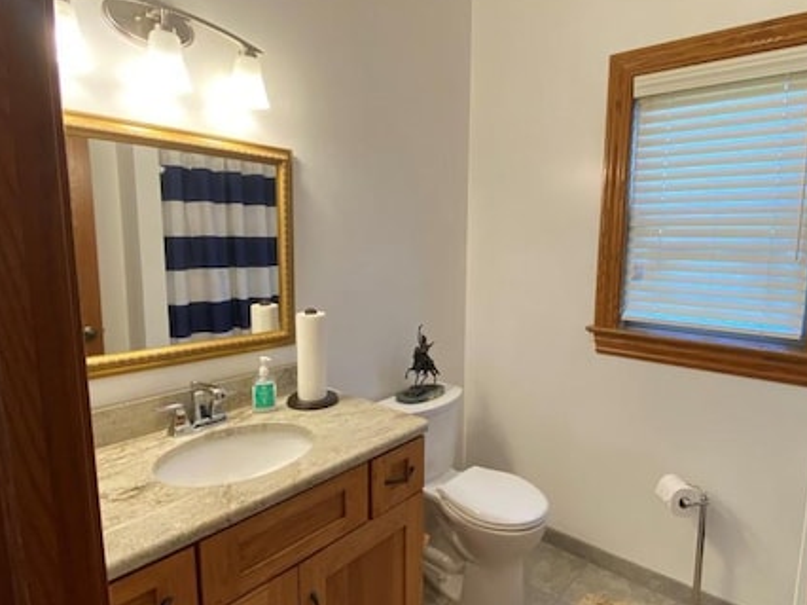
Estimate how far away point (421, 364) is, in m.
2.047
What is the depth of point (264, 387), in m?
1.521
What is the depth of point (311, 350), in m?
1.533
